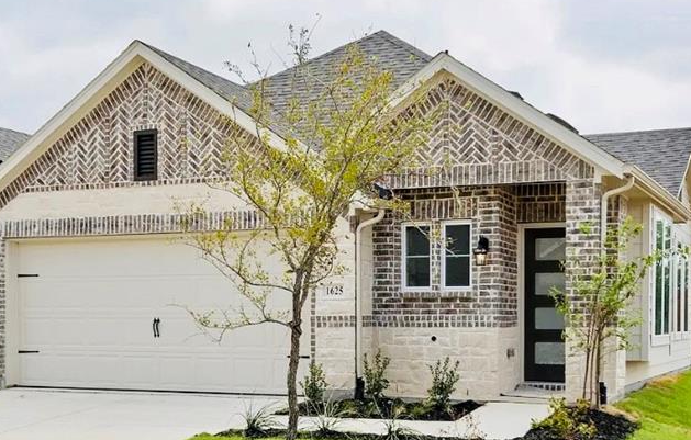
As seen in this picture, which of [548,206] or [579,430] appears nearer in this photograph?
[579,430]

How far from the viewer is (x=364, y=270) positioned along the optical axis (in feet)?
45.3

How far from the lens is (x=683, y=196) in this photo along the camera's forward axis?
20.5 metres

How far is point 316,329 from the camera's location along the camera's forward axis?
13636 millimetres

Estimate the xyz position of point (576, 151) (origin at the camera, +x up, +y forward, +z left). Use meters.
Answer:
(0.87, 12.90, -2.95)

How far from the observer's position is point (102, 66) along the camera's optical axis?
48.6ft

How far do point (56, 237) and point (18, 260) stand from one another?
0.90m

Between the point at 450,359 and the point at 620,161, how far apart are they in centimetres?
342

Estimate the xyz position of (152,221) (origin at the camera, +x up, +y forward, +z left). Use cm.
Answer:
(-1, 1452, 278)

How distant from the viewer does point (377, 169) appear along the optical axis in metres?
8.64

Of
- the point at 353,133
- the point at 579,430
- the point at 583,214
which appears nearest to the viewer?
the point at 353,133

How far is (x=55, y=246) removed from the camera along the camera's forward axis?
50.6 ft

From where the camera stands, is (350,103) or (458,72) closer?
(350,103)

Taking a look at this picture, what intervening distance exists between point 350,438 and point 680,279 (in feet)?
33.6

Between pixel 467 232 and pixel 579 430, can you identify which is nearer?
pixel 579 430

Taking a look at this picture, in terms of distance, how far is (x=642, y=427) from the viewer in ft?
39.1

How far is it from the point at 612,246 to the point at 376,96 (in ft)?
18.6

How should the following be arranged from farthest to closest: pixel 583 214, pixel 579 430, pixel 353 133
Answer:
pixel 583 214 → pixel 579 430 → pixel 353 133

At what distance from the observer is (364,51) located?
17344mm

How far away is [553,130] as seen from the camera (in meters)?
12.9

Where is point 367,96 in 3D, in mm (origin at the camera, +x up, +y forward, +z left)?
(1025, 8328, -181)

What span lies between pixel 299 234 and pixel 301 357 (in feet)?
18.6

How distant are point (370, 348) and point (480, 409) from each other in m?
1.89
